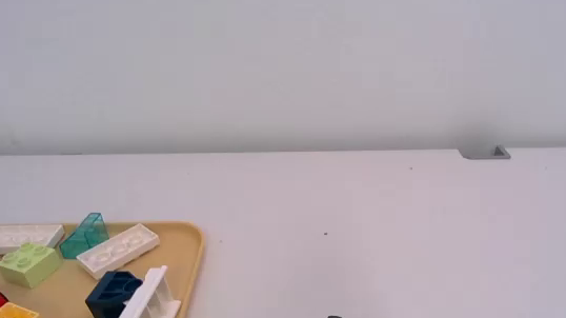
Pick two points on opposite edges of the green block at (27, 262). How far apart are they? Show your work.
True size ~ 3.4 cm
Edge pixels: (18, 250), (42, 281)
Size in pixels = sqrt((42 - 18)**2 + (281 - 250)**2) = 39 px
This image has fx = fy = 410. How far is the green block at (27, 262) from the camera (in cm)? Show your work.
Distance from the camera = focal length * true size / size in pixels = 410 * 3.4 / 39 = 35.7 cm
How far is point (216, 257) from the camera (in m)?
0.385
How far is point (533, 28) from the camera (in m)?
0.517
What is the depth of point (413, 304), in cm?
34.0
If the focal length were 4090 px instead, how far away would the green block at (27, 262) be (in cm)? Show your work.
Distance from the camera = focal length * true size / size in pixels = 4090 * 3.4 / 39 = 356.6 cm
